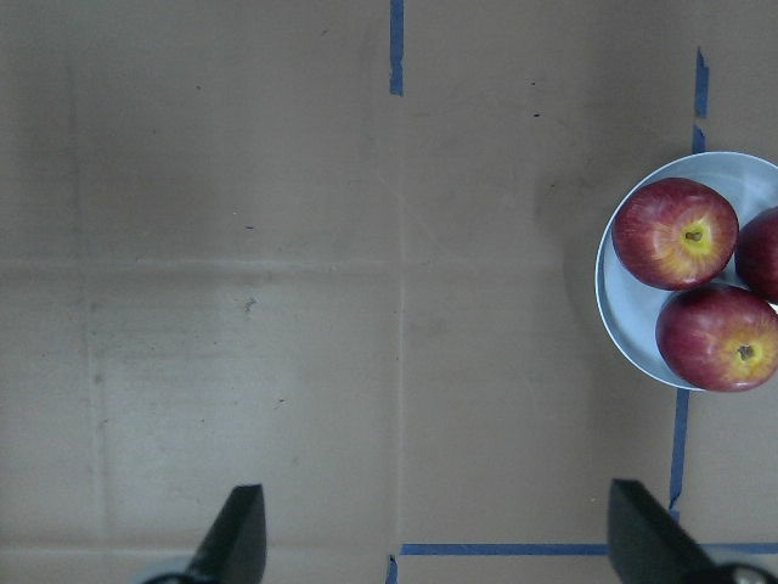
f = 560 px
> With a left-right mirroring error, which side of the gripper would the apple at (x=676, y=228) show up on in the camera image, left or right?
left
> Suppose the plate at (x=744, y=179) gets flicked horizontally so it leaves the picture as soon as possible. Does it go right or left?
right
